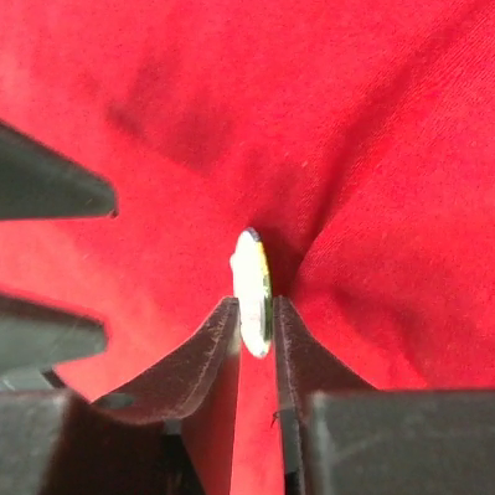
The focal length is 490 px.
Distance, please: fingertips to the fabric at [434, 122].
Approx. 73 millimetres.
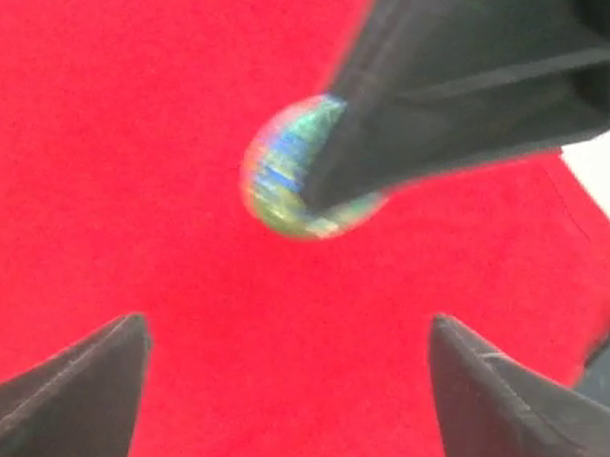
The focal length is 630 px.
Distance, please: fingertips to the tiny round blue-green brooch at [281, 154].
Approx. 44 millimetres.
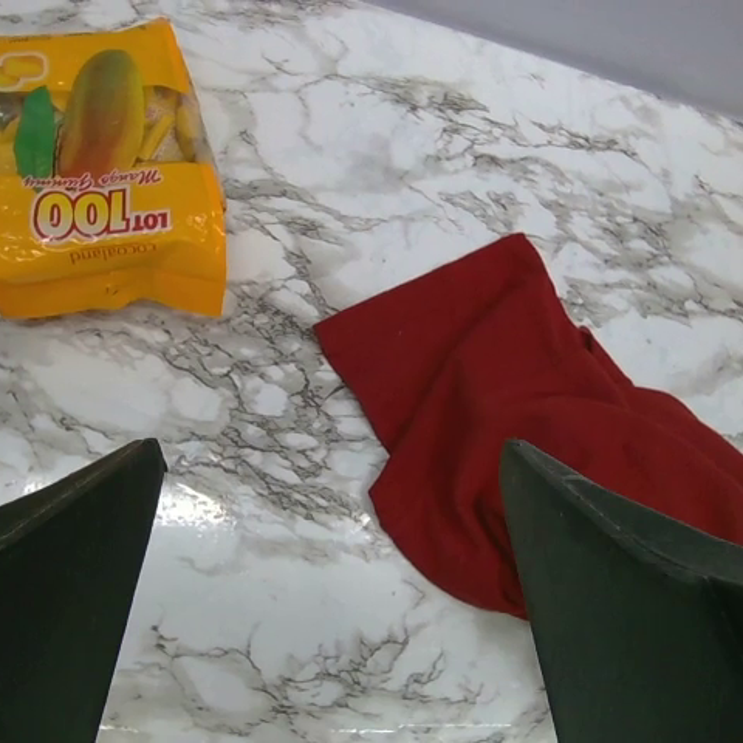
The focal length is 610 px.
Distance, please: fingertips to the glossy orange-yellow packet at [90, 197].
Approx. 244 millimetres.
